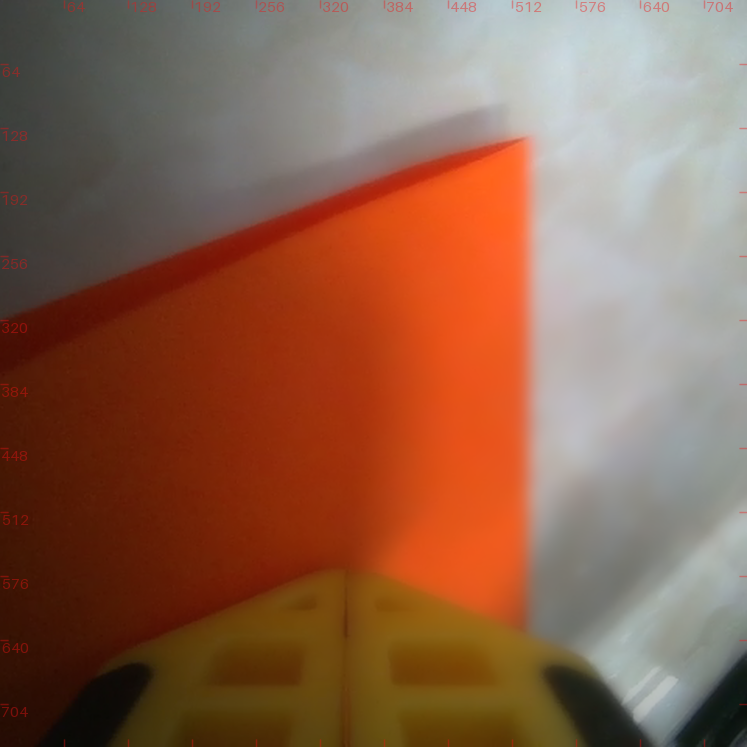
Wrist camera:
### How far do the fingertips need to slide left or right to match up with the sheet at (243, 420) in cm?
left by 1.3 centimeters

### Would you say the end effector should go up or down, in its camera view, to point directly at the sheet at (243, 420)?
up

